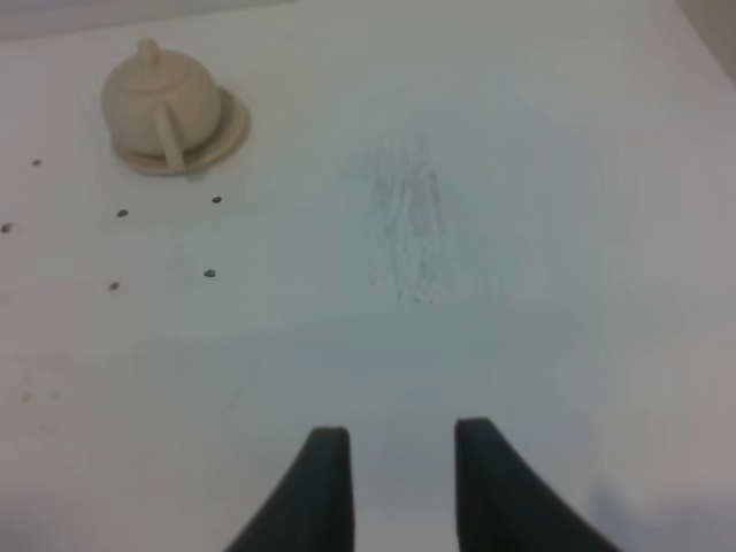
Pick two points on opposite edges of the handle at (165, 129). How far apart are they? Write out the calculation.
Physical size ≈ 5.0 cm
Edge pixels: (157, 104), (178, 170)
Apparent size = sqrt((178 - 157)^2 + (170 - 104)^2) = 69 px
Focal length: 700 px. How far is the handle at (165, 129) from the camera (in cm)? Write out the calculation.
Distance from the camera = focal length * physical size / apparent size = 700 * 5.0 / 69 = 50.7 cm
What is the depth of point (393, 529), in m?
0.36
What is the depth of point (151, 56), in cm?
51.5
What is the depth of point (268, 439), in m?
0.40
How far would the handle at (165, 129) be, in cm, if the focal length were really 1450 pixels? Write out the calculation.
Distance from the camera = focal length * physical size / apparent size = 1450 * 5.0 / 69 = 105.1 cm
